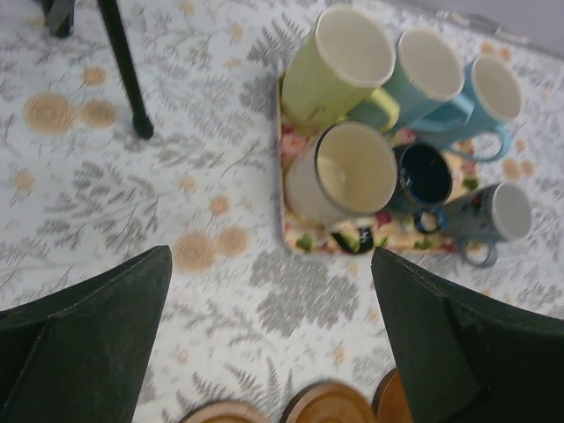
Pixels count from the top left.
How big is the depth gap between the cream cup near 348,172 and point 128,45 in millimetres? Just the number.
Answer: 142
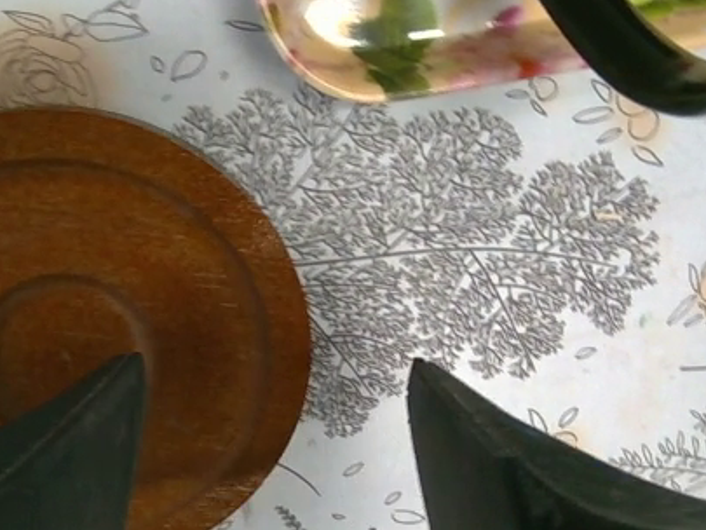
How big is the depth gap between the reddish-brown coaster near 44,312 and the shiny black curved handle near 678,56 in millimetres? Just the number.
Answer: 22
